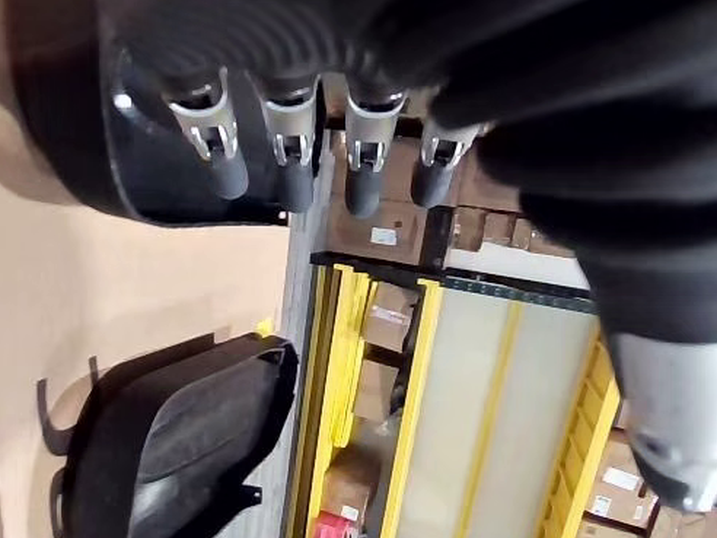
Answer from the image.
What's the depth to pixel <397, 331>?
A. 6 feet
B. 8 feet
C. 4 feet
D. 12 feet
A. 6 feet
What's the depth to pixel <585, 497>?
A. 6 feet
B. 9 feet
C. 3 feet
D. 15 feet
A. 6 feet
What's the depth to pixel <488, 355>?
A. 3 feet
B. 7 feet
B. 7 feet
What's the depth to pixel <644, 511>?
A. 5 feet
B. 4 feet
A. 5 feet
